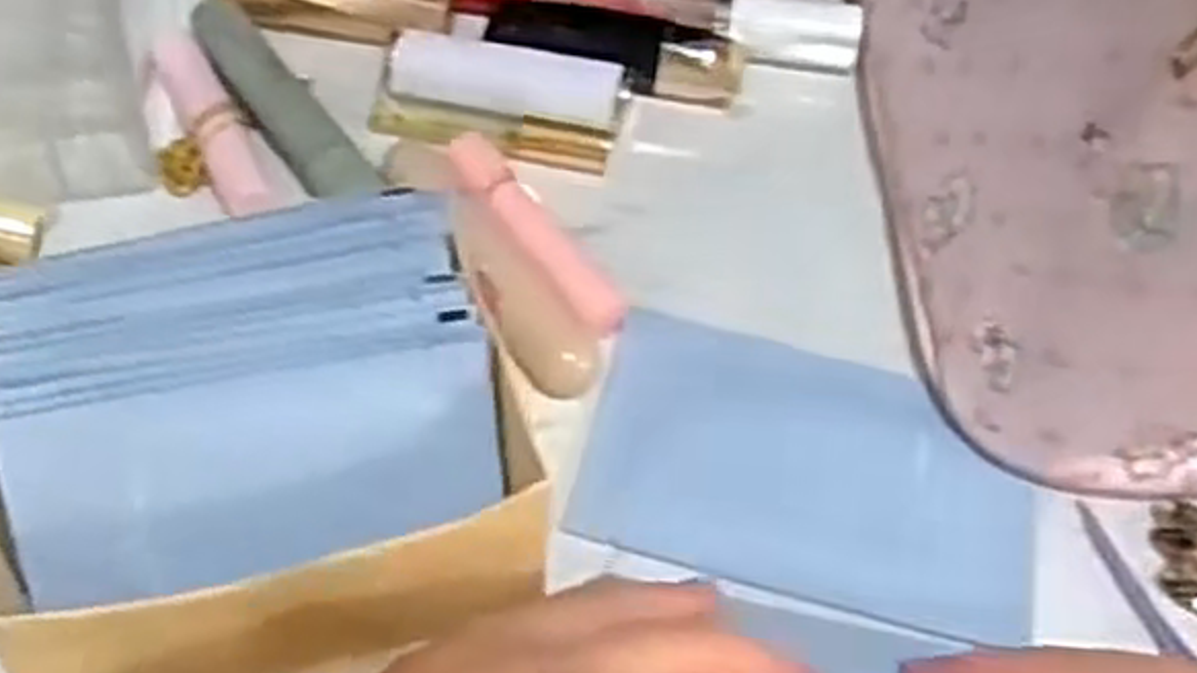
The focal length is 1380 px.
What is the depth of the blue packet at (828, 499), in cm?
37.7
